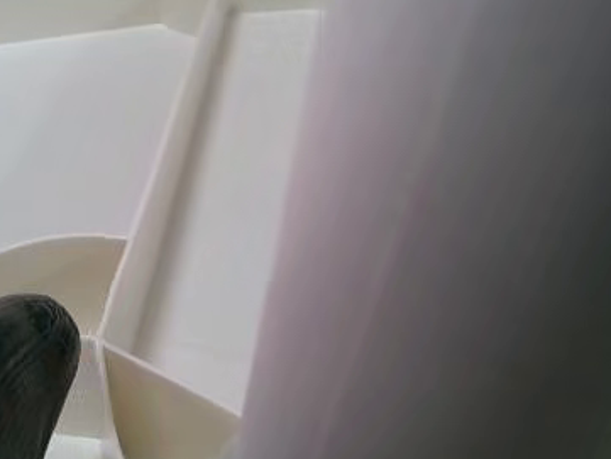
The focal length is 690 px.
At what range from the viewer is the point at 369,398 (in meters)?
0.060

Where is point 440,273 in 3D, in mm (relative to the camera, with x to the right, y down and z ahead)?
(10, 3, 54)

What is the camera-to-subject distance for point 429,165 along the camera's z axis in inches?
1.98

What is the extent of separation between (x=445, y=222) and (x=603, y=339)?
15 millimetres

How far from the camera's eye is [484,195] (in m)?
0.051

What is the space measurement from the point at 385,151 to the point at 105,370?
0.243 ft

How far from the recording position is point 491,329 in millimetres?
56

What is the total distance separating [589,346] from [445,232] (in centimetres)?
1.5

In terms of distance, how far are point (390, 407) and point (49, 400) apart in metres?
0.042

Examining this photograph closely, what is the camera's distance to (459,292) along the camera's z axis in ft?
0.179

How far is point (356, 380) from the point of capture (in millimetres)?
59

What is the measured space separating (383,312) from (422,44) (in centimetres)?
2.1

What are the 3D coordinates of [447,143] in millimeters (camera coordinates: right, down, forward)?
(10, -6, 50)

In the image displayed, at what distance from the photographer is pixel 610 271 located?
2.03 inches

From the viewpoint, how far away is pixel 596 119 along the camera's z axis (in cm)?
4.8

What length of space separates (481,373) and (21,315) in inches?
2.17

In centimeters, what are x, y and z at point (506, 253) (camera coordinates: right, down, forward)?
(1.5, 0.2, 5.3)

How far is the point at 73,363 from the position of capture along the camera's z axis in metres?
0.088
